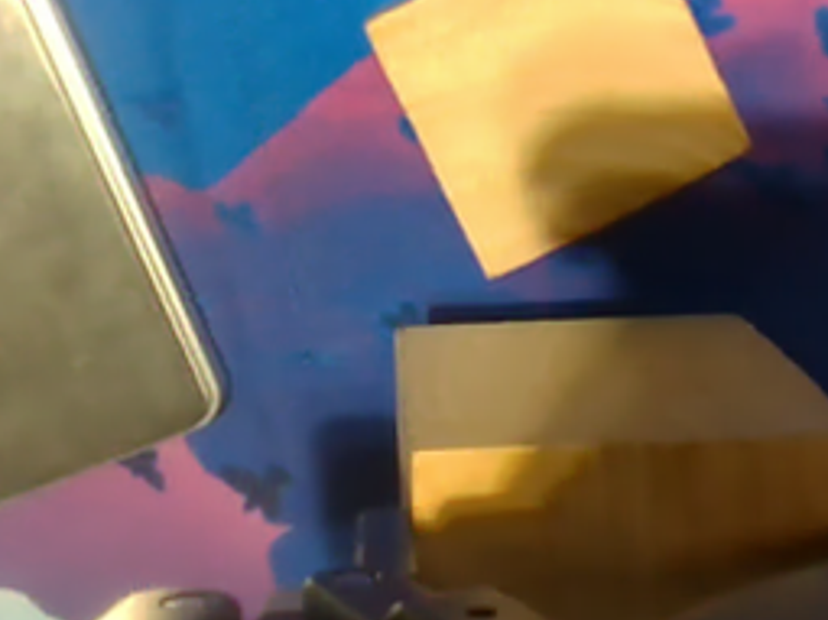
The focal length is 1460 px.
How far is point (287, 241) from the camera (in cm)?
29.8
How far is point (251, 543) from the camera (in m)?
0.311
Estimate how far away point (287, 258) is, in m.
0.299
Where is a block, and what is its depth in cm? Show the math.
Location: (543, 63)
Opposite edges: (427, 151), (689, 20)
Span in pixels = sqrt((689 - 427)**2 + (151 - 20)**2) = 293 px
Actual span ~ 4.7 cm
Distance from the camera = focal length * actual span / span in pixels = 1460 * 4.7 / 293 = 23.4 cm
